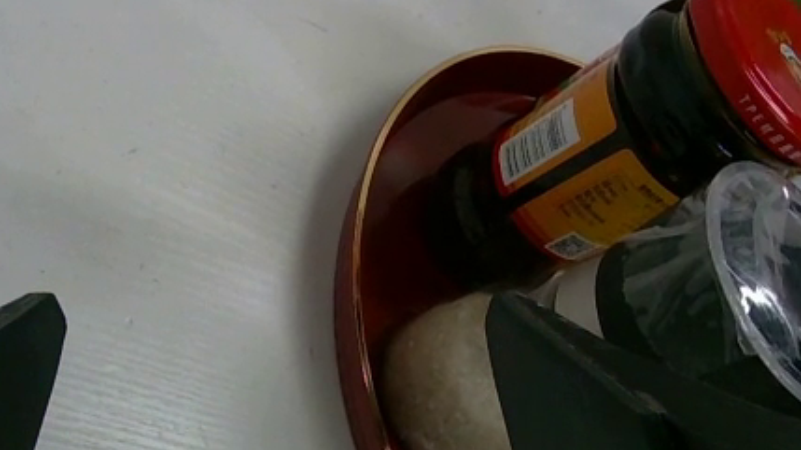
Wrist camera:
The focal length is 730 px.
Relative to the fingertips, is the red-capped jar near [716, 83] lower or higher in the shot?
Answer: Higher.
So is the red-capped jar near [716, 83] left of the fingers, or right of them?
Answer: Right.
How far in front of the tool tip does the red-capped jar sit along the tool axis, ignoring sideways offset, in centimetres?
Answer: 7.4 cm.
